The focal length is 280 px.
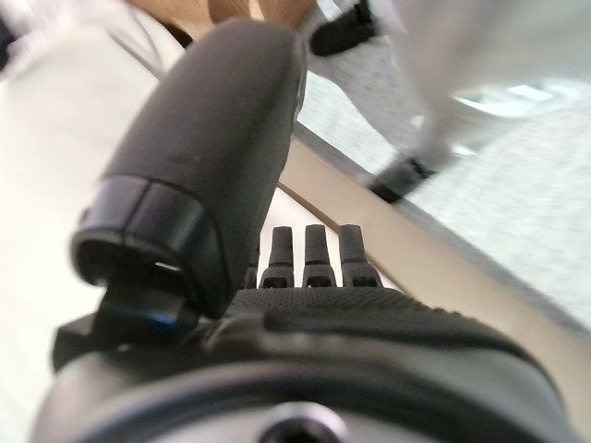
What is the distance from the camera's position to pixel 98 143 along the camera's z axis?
358mm

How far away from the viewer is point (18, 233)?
1.059ft

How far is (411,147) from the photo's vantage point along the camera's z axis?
561mm

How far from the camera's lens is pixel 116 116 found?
1.272 ft

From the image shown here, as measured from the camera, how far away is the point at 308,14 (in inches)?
26.46

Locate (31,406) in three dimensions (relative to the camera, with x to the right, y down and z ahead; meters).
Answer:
(-0.268, 0.208, 0.305)

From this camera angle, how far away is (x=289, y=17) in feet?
2.06

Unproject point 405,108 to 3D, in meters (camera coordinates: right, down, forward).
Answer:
(0.268, -0.225, 0.565)

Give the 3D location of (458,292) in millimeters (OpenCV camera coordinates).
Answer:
(259, 101, 390)

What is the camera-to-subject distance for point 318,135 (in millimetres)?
625

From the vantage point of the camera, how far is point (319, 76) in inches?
24.39

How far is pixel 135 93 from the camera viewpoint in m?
0.42
